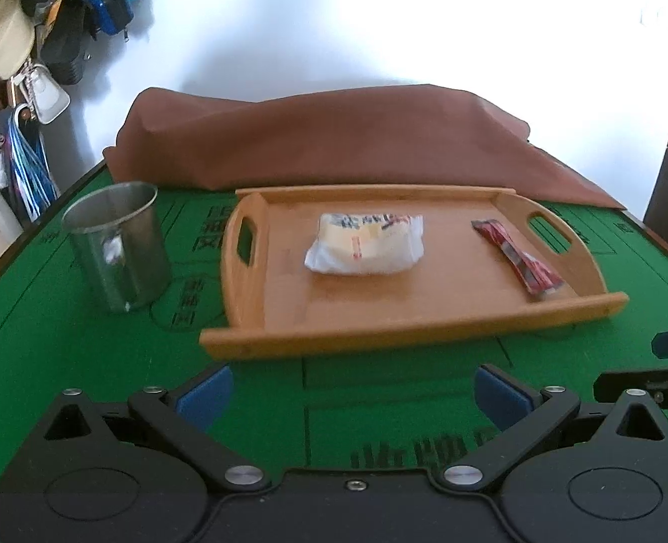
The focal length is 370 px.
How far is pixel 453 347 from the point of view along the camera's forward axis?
277 mm

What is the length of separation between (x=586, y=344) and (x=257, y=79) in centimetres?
93.0

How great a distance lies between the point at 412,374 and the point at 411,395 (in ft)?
0.063

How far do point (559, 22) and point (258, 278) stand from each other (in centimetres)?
111.3

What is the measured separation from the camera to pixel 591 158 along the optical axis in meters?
1.014

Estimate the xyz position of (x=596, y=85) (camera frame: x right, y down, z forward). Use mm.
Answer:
(824, -602, 865)

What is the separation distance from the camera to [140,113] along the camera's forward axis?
452 mm

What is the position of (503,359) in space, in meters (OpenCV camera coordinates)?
(0.132, 0.069, 0.265)

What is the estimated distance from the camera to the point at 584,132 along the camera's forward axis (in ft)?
3.158

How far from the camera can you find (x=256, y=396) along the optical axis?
23.8cm

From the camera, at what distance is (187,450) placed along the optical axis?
6.6cm

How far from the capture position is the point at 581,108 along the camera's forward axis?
0.915 metres

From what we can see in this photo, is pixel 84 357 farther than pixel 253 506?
Yes

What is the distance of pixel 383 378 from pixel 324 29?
2.895 feet

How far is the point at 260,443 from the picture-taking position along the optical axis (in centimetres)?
20.9

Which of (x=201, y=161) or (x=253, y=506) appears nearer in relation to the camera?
(x=253, y=506)

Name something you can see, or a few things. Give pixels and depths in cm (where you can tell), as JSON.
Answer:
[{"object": "hat", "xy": [2, 15]}, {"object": "red snack stick", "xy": [518, 263], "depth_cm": 33.9}, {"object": "wooden tray", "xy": [278, 311], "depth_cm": 29.4}, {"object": "steel cup", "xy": [118, 251], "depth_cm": 24.5}]

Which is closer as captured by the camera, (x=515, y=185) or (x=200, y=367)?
(x=200, y=367)
